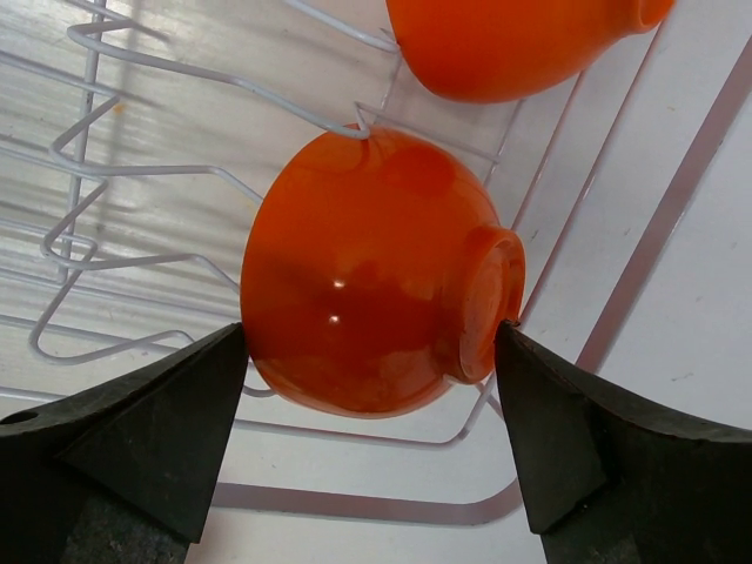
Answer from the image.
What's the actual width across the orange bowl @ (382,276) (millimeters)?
93 mm
